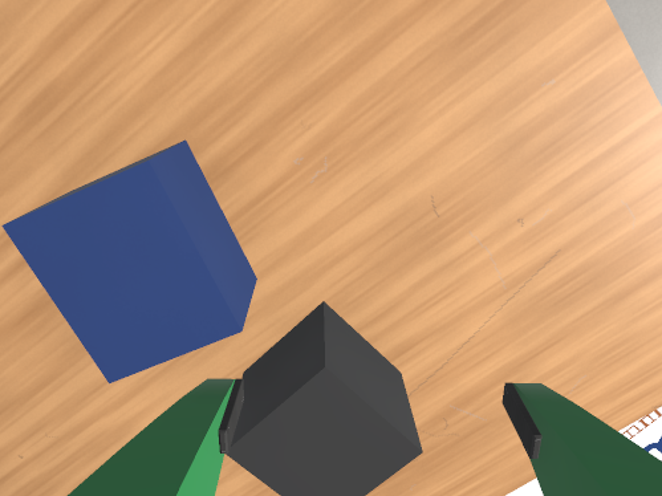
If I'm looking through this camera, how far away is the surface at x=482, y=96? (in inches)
6.7 inches
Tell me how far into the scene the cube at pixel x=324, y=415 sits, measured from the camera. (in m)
0.157 meters
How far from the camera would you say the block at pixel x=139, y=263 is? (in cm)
14.4 centimeters
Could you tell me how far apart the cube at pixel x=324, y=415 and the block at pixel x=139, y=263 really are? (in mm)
72 millimeters
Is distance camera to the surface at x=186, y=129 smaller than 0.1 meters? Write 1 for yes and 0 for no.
0
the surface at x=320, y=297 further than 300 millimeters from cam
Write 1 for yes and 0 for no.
0
